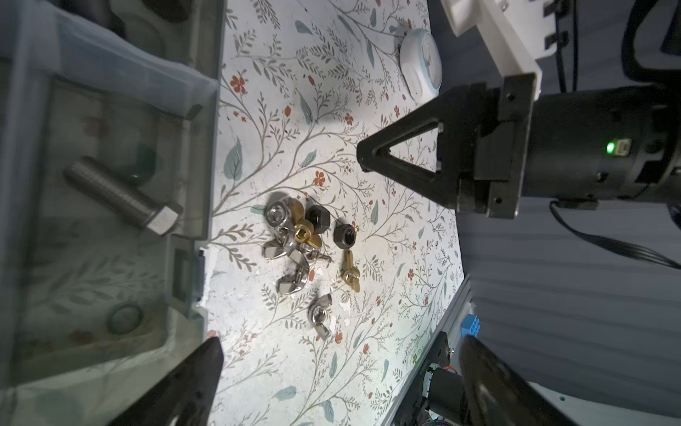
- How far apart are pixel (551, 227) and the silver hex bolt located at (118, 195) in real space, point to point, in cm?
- About 66.7 cm, straight-line.
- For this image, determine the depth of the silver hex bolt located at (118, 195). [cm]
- Looks like 12.6 cm.
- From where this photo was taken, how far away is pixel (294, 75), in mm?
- It's 236 mm away.
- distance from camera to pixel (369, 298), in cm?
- Pixel (369, 298) sits about 31.2 cm away.
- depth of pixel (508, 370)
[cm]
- 7.5 cm.
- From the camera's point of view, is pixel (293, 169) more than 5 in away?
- Yes.
